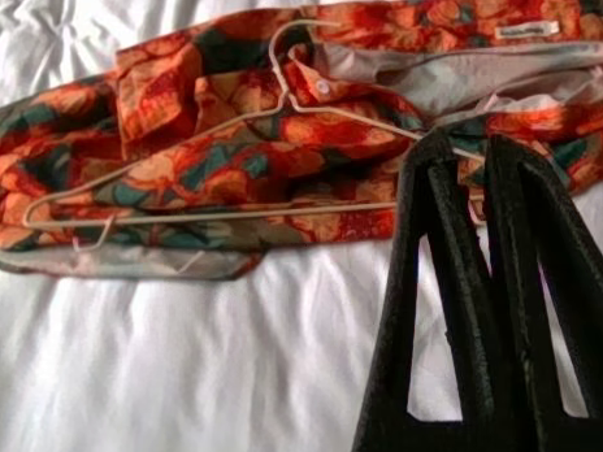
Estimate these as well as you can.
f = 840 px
Query: So how far away from us is the point at (268,27) in this picture? (Unit: inches)
Result: 30.8 inches
Query: The shirt located at (257,139) is how far from the camera? (Unit: inches)
Result: 27.1 inches
Query: In the actual world, the shirt located at (257,139) is how far from the point at (129,309)? (Unit: inches)
Result: 6.5 inches
